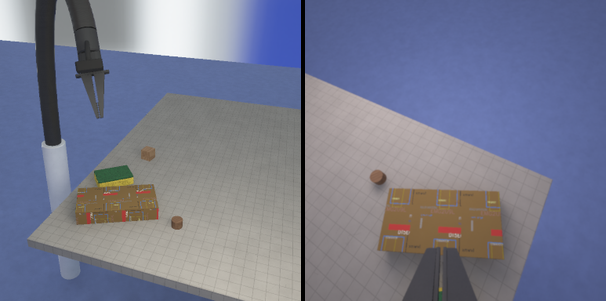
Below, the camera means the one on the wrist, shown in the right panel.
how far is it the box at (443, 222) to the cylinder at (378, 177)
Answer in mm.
184 millimeters
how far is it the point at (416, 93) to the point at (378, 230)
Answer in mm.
1253 millimeters
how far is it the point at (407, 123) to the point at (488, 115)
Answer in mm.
904 millimeters
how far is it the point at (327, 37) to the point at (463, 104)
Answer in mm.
1810 millimeters
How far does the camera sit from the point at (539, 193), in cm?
38.9 centimeters
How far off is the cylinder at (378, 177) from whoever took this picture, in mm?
400 millimeters
